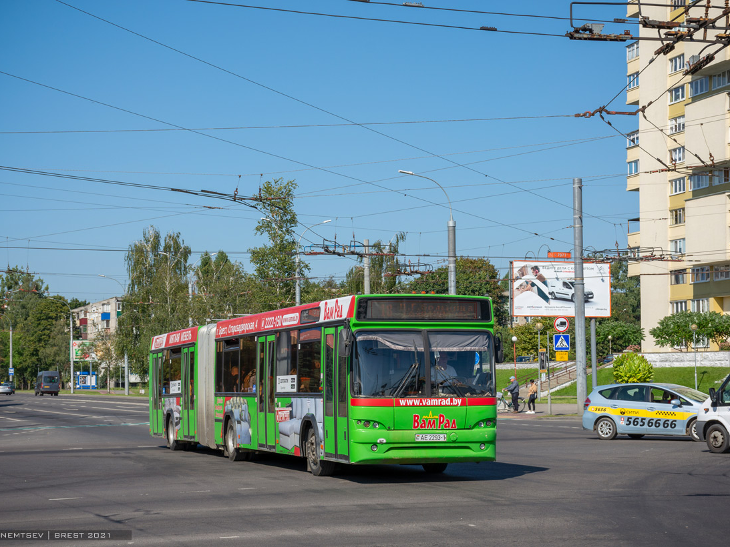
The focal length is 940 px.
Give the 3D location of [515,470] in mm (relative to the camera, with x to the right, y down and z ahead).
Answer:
(2610, 3429, 16270)

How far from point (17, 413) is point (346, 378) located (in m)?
41.6

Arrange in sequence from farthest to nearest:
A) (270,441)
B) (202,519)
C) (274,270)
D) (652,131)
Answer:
1. (652,131)
2. (274,270)
3. (270,441)
4. (202,519)

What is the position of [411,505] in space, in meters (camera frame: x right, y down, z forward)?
(0.58, 2.91, 11.74)

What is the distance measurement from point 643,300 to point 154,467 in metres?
54.5

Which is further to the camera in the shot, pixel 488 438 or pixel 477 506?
pixel 488 438

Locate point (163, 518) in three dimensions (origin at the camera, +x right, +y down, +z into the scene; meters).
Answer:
(-2.35, 2.86, 10.89)

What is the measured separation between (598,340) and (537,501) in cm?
6889

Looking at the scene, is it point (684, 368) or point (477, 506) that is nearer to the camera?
point (477, 506)

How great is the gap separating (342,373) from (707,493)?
5449 millimetres

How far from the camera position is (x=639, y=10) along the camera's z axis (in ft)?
49.9

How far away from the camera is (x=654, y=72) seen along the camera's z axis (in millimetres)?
64849

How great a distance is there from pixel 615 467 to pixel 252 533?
893 centimetres

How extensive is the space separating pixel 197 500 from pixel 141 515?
4.99ft

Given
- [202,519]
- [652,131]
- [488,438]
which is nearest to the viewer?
[202,519]

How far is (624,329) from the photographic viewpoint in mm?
76539

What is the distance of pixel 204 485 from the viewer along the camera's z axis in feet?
48.0

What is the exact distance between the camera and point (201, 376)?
21.5m

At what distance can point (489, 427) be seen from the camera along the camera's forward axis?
47.2ft

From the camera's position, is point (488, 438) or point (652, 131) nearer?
point (488, 438)

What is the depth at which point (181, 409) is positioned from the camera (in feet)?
75.4

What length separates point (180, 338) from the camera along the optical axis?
76.3ft

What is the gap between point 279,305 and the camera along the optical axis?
165 feet
